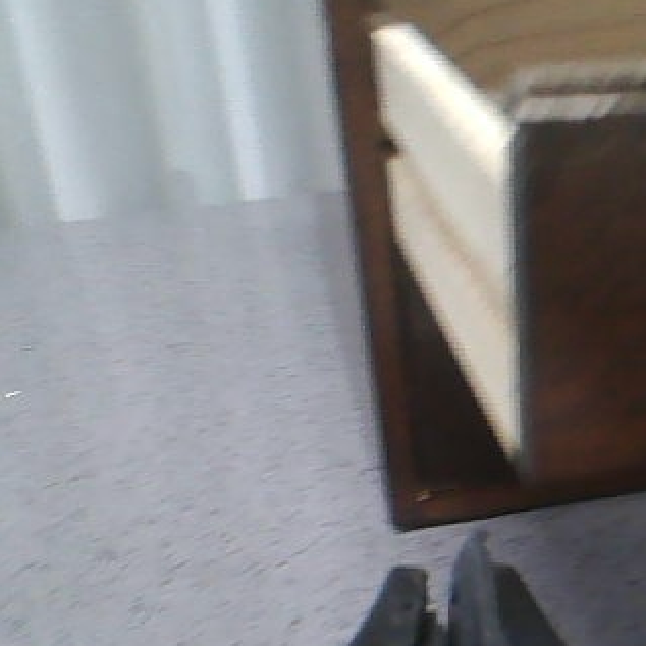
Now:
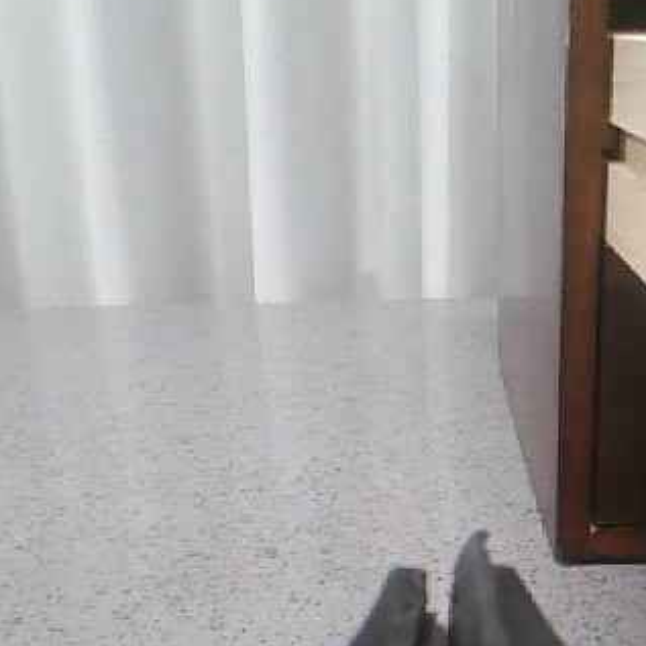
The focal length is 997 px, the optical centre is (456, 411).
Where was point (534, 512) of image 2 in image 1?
[371, 471]
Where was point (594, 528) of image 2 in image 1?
[424, 496]
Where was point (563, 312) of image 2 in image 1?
[366, 301]
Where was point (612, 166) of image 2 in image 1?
[390, 163]
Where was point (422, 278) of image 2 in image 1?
[238, 177]
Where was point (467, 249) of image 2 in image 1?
[283, 143]
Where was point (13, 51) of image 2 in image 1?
out of view
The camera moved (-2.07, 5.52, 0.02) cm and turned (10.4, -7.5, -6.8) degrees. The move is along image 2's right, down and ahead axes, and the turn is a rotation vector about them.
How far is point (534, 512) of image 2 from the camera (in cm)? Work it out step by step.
In image 1: (371, 471)
Lens distortion: small
Corrected for the turn = (371, 471) rotated by (-10.4, 7.5, 6.8) degrees = (484, 653)
Shift in y = 653 - 512 = 141 px
Pixels from centre = 653 - 411 = 242 px
Depth = (focal length · move down - pixels from centre · move ahead) / shift = (997 · 5.52 - 242 · 0.02) / 141 = (5503.44 - 4.84) / 141 = 5498.6 / 141 = 39.0 cm
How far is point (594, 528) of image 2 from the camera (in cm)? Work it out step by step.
In image 1: (424, 496)
Lens distortion: small
Corrected for the turn = (424, 496) rotated by (-10.4, 7.5, 6.8) degrees = (535, 687)
Shift in y = 687 - 528 = 159 px
Pixels from centre = 687 - 411 = 276 px
Depth = (focal length · move down - pixels from centre · move ahead) / shift = (997 · 5.52 - 276 · 0.02) / 159 = (5503.44 - 5.52) / 159 = 5497.92 / 159 = 34.6 cm
